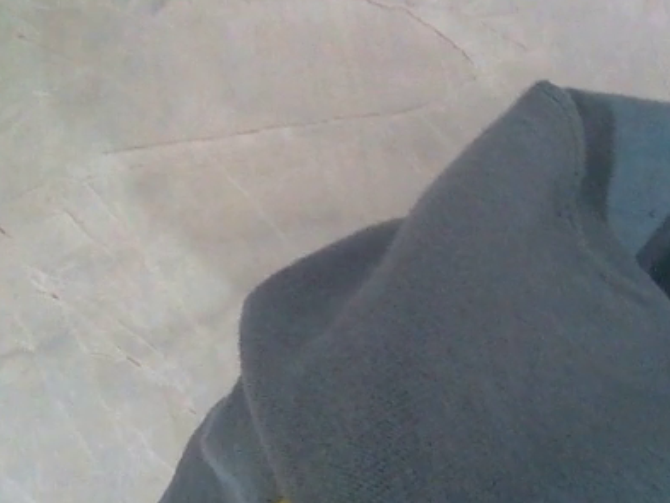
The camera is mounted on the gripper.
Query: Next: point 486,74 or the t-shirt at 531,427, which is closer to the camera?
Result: The t-shirt at 531,427.
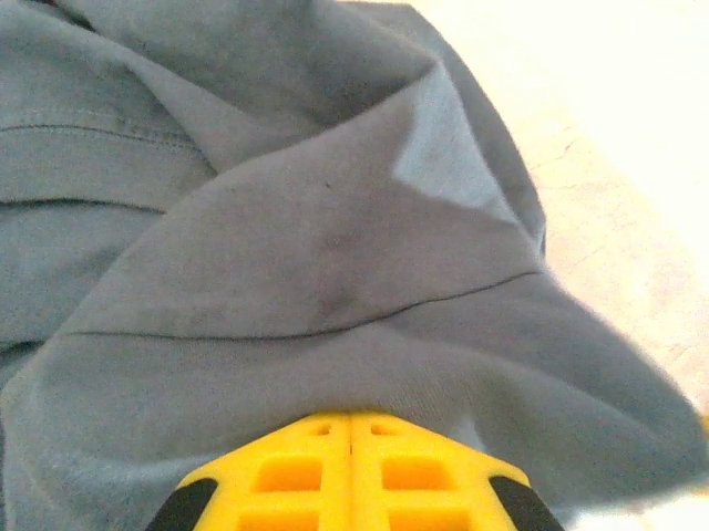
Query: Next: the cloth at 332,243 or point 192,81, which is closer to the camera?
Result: The cloth at 332,243.
